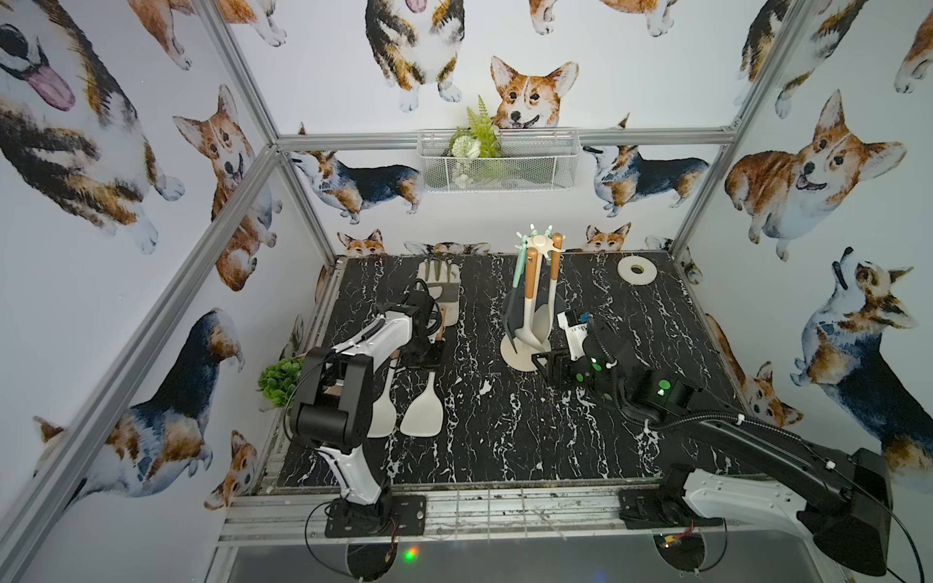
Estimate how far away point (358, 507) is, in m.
0.636
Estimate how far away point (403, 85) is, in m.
0.858
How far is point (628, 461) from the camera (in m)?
0.819
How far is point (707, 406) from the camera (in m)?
0.506
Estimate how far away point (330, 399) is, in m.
0.487
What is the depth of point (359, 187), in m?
1.057
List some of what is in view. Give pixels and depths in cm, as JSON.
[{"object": "white tape roll", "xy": [648, 275], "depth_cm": 118.2}, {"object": "fern and white flower", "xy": [480, 140], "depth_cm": 83.1}]
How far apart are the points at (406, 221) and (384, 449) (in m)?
0.661
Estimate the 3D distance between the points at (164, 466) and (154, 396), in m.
0.124
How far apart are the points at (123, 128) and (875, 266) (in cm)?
125.9
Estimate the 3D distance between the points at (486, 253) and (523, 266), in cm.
56.0
